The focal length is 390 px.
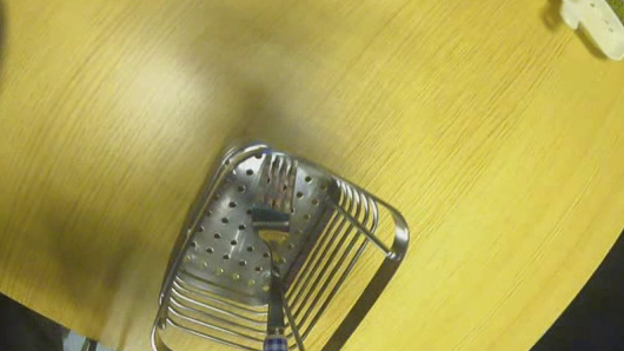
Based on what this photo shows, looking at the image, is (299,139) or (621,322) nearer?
(299,139)

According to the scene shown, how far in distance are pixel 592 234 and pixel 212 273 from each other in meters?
0.35

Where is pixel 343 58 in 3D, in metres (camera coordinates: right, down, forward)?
(0.019, -0.084, 0.229)

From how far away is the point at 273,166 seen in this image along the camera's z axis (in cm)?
22.6

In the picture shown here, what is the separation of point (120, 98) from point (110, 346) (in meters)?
0.20

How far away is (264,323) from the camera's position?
249 mm

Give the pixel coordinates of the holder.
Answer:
[280, 278]

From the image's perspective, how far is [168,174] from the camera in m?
0.22

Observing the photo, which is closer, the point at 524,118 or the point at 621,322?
the point at 524,118

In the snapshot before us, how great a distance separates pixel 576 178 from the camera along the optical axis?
28.7 centimetres

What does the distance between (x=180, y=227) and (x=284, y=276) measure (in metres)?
0.07

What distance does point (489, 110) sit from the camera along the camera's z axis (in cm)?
25.6

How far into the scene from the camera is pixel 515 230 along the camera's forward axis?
28.2 centimetres

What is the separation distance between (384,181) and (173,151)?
132 millimetres

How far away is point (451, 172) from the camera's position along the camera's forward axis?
258mm

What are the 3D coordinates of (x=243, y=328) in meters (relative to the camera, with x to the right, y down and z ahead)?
(-0.049, 0.122, 0.249)

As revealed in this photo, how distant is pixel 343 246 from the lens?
0.24 metres

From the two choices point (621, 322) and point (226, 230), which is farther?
point (621, 322)
